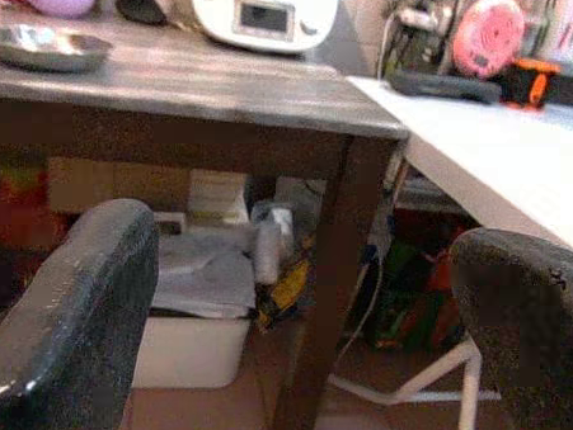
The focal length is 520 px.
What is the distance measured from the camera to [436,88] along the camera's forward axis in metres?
0.894

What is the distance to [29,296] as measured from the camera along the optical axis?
0.067 m

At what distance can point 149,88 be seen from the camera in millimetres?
621

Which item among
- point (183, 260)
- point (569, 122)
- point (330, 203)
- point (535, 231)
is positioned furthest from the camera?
point (183, 260)

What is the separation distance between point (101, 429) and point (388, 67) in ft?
3.970

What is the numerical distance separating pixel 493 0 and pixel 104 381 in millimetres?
1023

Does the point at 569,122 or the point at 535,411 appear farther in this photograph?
the point at 569,122

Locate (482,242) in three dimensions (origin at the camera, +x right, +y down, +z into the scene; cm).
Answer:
(3.7, 0.5, 9.8)

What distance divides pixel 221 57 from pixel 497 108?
0.495m

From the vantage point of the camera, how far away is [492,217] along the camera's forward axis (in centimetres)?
49.9

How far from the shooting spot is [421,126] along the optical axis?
2.285 feet

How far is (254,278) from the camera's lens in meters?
1.192

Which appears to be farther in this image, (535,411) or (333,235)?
(333,235)

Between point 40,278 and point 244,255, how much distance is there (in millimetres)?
1115

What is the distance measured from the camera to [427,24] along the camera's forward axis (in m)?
1.039

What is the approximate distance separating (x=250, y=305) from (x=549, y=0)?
85.1 centimetres

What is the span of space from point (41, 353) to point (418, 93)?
2.935 feet

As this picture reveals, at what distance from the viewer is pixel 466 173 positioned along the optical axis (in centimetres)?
54.9

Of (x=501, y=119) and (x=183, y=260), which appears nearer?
(x=501, y=119)

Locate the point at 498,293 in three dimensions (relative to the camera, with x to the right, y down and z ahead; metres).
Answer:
(0.037, 0.014, 0.090)

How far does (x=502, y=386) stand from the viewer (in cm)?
9.0

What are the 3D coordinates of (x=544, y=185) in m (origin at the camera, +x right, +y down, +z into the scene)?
(0.272, -0.031, 0.545)

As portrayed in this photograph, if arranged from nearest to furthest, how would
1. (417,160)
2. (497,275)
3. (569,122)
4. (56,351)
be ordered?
(56,351) → (497,275) → (417,160) → (569,122)
